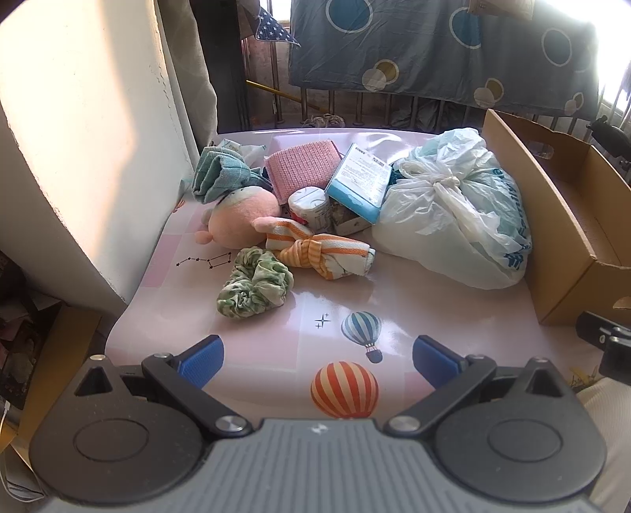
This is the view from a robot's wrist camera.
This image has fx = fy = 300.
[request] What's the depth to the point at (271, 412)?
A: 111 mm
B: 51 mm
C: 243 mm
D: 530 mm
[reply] C
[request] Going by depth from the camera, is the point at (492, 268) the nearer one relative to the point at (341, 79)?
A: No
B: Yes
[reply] B
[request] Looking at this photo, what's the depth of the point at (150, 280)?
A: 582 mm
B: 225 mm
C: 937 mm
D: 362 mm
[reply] D
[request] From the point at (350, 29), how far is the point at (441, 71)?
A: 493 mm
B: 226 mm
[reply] A
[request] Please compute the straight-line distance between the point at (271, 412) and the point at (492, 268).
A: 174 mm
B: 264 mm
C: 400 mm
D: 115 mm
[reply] B
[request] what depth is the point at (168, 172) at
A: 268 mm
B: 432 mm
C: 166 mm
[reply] B
